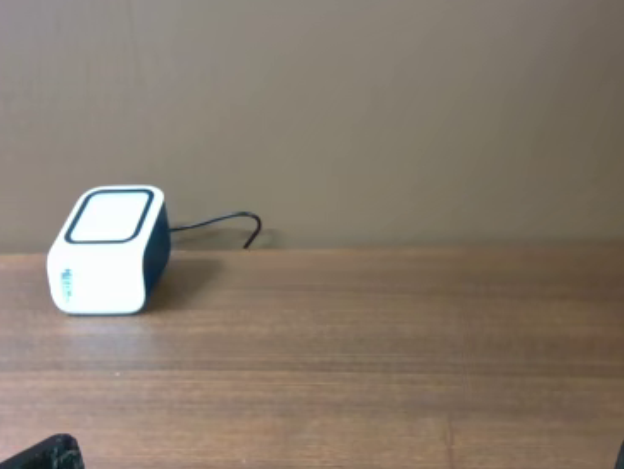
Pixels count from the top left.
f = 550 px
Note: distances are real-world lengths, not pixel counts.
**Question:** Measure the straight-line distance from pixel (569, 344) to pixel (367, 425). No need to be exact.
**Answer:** 7 in

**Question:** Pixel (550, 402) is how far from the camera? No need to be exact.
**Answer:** 14 in

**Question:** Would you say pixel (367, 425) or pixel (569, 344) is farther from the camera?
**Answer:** pixel (569, 344)

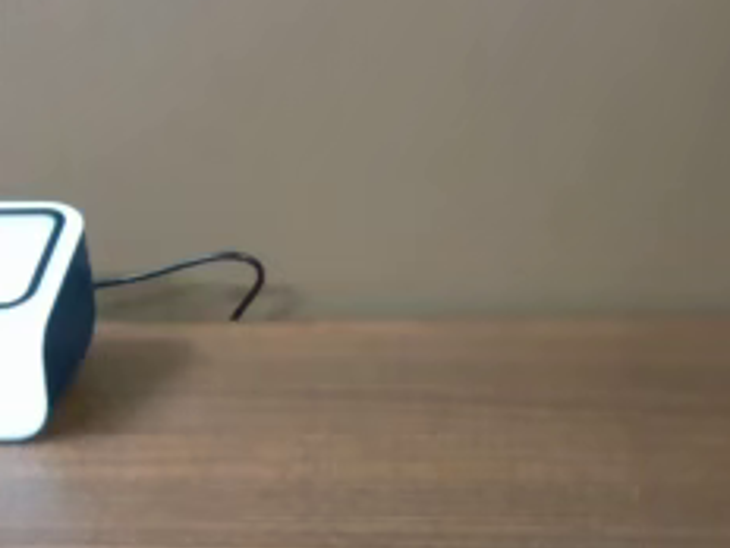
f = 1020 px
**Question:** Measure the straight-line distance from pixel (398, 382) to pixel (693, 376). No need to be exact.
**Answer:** 6 in

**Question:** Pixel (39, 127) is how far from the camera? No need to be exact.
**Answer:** 24 in

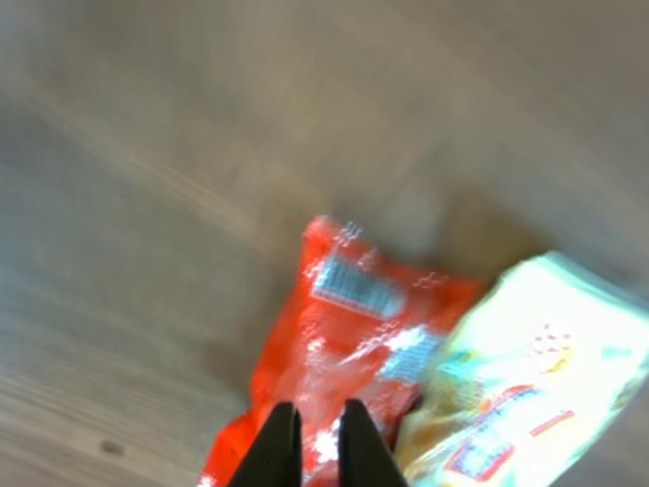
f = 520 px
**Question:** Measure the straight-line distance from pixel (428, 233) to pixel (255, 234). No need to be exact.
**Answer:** 4 in

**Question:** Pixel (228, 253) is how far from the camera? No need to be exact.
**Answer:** 10 in

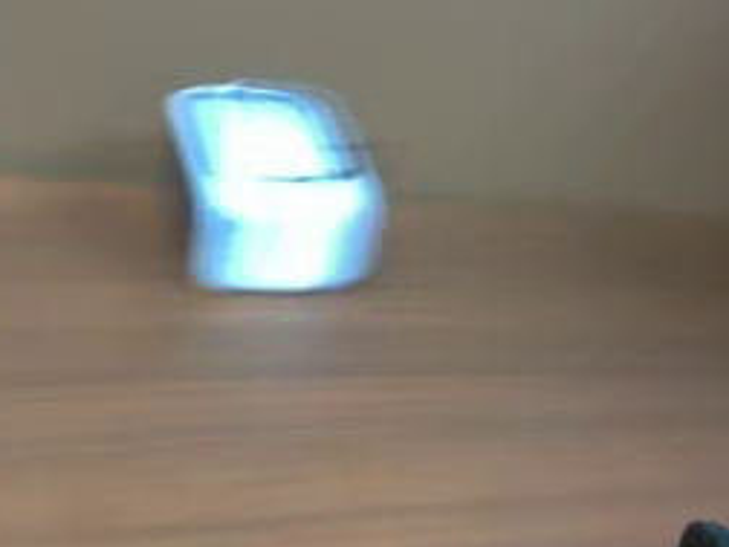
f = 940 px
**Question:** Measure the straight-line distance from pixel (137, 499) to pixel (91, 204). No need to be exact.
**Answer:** 11 in

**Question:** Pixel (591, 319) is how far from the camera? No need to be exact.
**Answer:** 26 in

